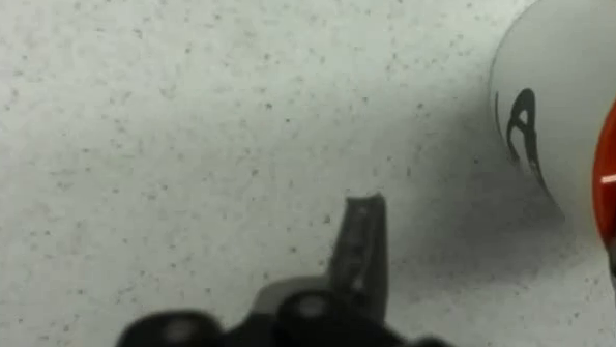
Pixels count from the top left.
What distance separates pixel (440, 163) from the camera?
=> 11.1 inches
Work out how far pixel (491, 246) is from the camera's viewpoint.
=> 11.5 inches
Estimate the camera's range to pixel (485, 137).
=> 11.0 inches
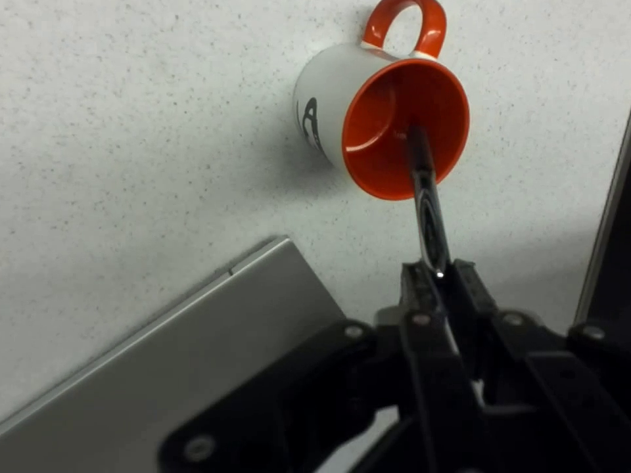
What distance separates pixel (327, 50) from the camera?
=> 13.1 inches
Work out how far pixel (358, 198) is from the camera's viewpoint.
=> 15.6 inches
Estimate the camera's range to pixel (253, 138).
=> 13.8 inches
